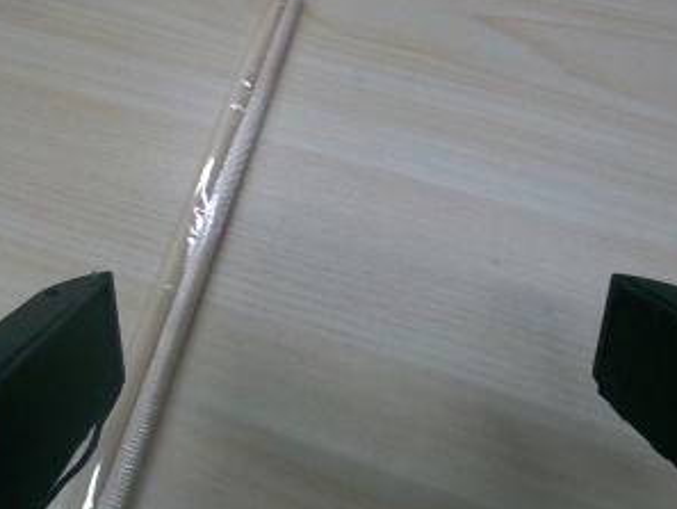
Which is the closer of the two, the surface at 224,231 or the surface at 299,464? The surface at 299,464.
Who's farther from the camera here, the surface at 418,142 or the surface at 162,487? The surface at 418,142.
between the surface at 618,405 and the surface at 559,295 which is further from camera The surface at 559,295.
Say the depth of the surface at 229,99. 0.155 m.
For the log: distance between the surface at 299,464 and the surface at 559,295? 0.077 m.
